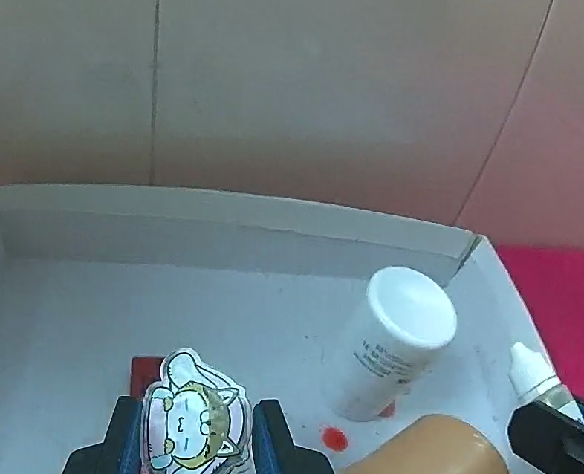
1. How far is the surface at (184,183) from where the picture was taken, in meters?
Somewhere near 0.224 m.
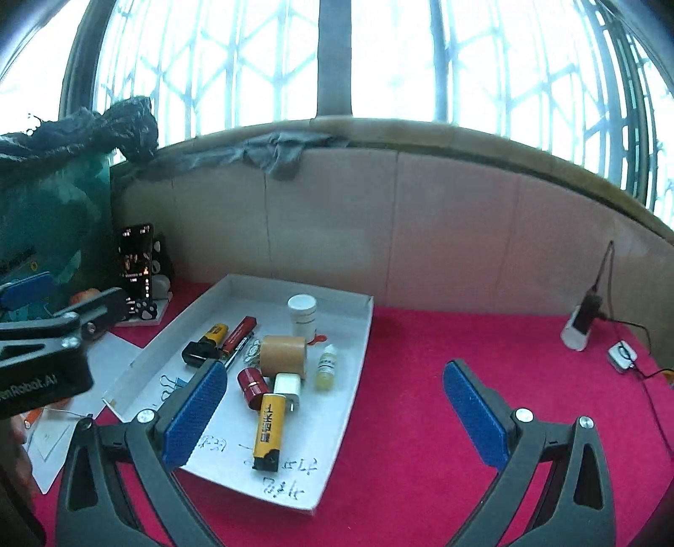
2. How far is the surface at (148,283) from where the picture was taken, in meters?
Somewhere near 0.354 m.
